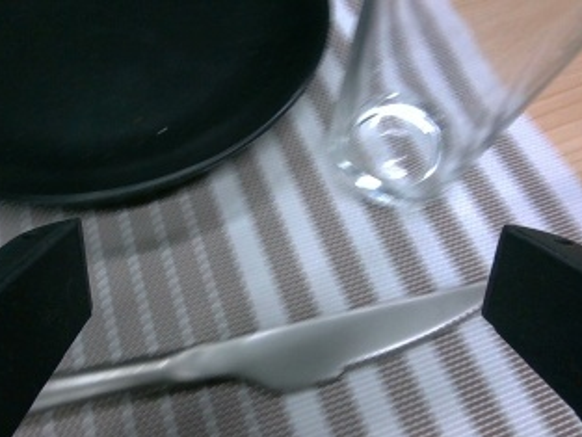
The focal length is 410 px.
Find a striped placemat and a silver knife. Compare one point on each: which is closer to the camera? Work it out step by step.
Striped placemat: pixel (259, 251), depth ≈ 15.9 cm
Silver knife: pixel (291, 357), depth ≈ 13.7 cm
Depths: 13.7 < 15.9
Closer: silver knife
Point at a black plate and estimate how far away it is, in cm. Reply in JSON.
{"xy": [51, 101], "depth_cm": 18.1}
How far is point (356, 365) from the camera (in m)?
0.141
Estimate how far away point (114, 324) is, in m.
0.146
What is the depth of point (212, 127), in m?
0.162
